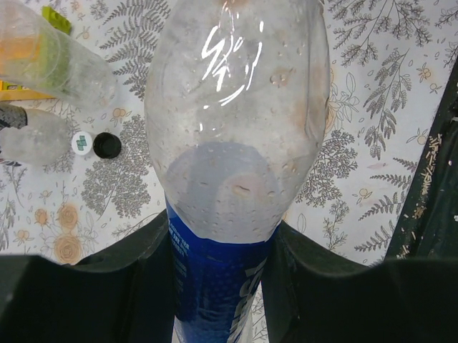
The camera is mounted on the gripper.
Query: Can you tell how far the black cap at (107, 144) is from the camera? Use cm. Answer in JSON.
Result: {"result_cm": 33}
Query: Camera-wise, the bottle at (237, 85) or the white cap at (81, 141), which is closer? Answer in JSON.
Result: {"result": "bottle"}
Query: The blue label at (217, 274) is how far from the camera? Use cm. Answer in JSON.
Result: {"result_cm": 9}
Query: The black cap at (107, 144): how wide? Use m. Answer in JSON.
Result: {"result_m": 0.03}
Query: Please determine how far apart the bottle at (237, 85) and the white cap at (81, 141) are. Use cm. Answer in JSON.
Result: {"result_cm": 31}
